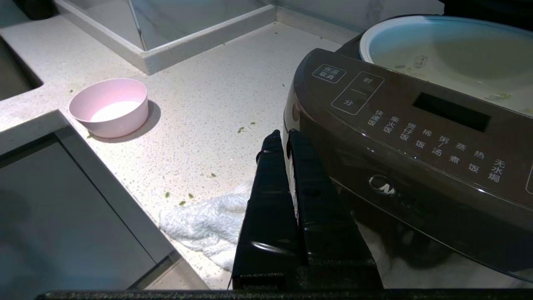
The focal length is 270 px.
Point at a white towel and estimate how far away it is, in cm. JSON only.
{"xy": [202, 225], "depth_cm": 30.0}
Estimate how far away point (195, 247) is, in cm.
30.7
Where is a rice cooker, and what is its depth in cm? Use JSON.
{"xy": [409, 106], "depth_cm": 17.0}
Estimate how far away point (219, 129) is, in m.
0.45
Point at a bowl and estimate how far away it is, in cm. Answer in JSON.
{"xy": [108, 106], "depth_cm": 47.9}
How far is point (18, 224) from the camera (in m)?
0.55
